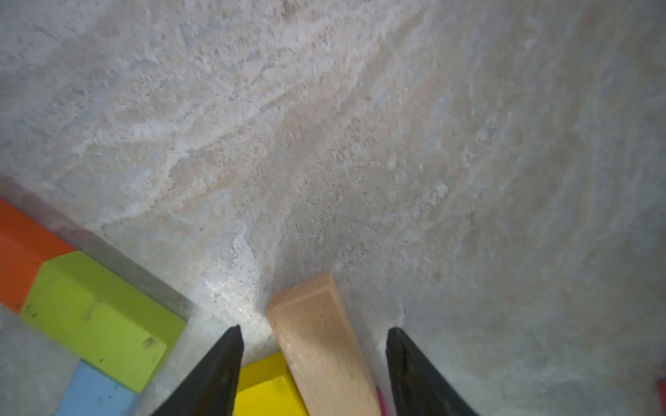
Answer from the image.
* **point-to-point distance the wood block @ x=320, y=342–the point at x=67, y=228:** 0.13 m.
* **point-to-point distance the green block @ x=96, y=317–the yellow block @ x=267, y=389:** 0.08 m.
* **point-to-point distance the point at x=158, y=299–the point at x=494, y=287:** 0.16 m.
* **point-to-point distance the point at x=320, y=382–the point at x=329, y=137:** 0.10 m.
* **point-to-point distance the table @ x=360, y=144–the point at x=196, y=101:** 0.07 m.
